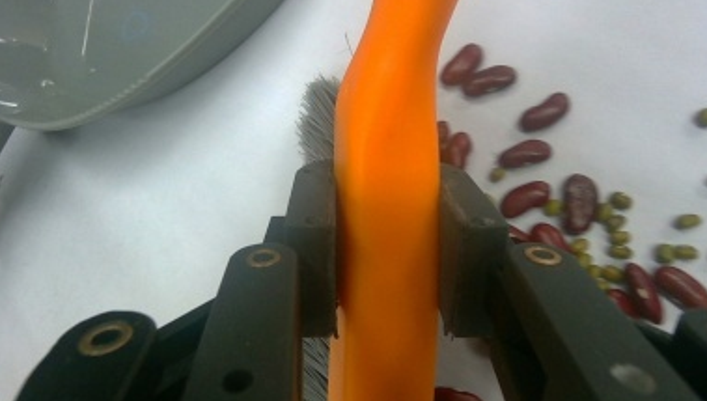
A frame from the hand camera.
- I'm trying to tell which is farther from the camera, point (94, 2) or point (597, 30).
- Point (94, 2).
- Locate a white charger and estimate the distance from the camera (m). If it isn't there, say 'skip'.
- skip
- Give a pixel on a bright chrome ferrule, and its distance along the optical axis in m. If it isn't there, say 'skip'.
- skip
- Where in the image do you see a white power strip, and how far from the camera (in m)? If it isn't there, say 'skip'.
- skip
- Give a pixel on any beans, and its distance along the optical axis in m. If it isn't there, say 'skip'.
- (525, 200), 0.126 m
